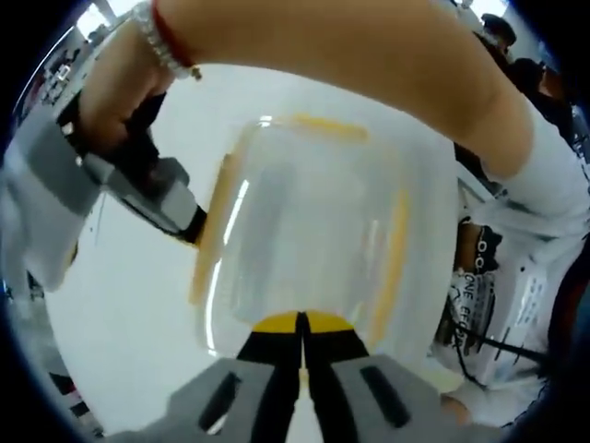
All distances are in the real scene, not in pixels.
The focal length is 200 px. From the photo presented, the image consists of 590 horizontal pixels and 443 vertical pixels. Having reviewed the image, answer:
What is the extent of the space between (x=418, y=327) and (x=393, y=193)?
0.599 ft

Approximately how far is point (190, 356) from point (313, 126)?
13.98 inches

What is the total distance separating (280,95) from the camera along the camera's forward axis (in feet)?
0.778

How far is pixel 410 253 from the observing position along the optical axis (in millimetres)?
208

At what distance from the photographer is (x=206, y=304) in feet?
0.658

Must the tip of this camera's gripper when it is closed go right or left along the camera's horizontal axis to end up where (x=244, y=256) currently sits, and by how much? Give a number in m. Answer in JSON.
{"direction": "left", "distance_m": 0.057}

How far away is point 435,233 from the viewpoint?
0.694ft

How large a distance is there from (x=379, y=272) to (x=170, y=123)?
1.231 feet

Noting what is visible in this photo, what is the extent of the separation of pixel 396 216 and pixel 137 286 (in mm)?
372

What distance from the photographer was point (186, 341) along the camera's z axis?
0.192 metres

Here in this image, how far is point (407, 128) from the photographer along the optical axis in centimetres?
23.2

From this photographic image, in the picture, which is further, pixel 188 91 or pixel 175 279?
pixel 188 91

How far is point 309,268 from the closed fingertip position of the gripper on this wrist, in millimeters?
83

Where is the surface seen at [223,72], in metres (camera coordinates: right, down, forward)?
(-0.133, -0.263, 0.249)

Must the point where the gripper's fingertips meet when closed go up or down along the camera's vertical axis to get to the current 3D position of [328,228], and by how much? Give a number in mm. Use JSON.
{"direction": "up", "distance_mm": 43}

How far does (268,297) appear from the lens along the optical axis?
0.202 metres

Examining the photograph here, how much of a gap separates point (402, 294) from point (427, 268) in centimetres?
4.9

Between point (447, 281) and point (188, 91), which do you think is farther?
point (188, 91)

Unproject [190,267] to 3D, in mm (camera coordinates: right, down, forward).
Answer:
(-132, 56, 206)

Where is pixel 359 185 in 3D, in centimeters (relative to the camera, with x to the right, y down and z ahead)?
(7.1, -4.3, 21.9)

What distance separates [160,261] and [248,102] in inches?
9.91

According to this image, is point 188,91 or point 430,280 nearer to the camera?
point 430,280

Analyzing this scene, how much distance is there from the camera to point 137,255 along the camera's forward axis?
20.7 centimetres

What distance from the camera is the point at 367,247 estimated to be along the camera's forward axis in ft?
0.687

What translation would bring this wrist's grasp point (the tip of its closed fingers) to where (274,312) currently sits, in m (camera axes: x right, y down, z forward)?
(-0.025, 0.051, 0.076)
